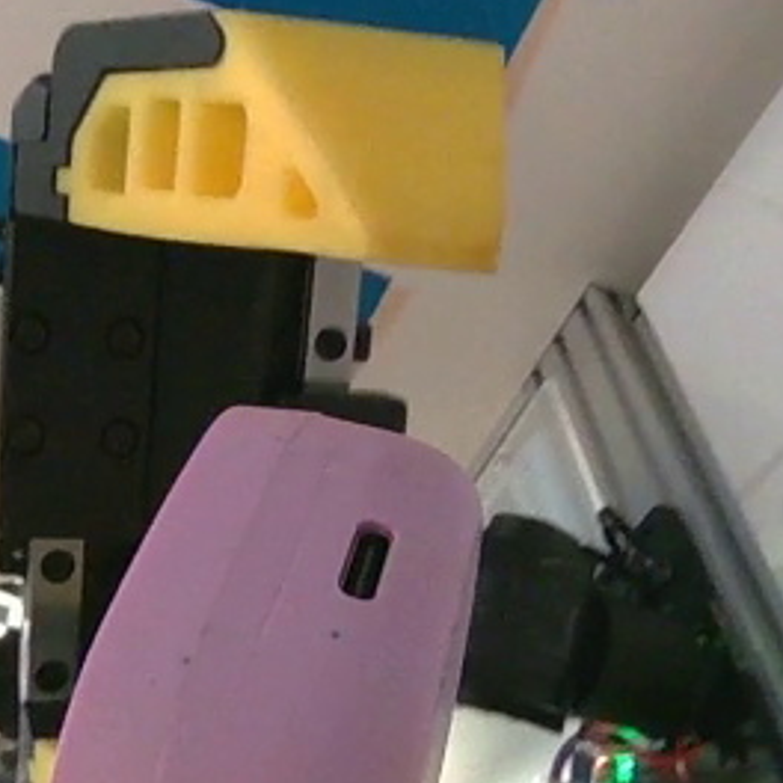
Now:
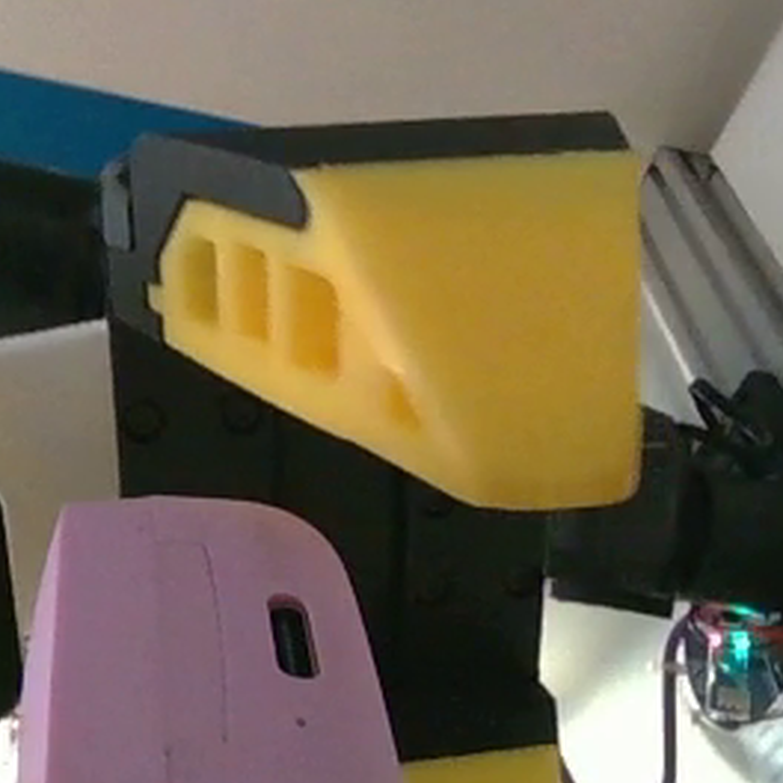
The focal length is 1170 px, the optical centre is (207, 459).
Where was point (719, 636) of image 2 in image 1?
[604, 757]
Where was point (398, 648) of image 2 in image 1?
hidden
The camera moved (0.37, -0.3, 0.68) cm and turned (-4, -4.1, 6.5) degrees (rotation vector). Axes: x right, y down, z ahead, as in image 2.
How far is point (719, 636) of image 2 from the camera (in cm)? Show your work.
Match in image 1: (604, 757)
Lens distortion: small
With the camera's turn undone = (604, 757) rotated by (4, 4.1, -6.5) degrees = (721, 627)
Shift in y = 627 − 636 = -9 px, too small to triangulate
Estimated depth ≈ 55.7 cm
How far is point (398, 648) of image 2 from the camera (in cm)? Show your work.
Match in image 1: hidden, so can't triangulate
Estimated depth ≈ 18.5 cm
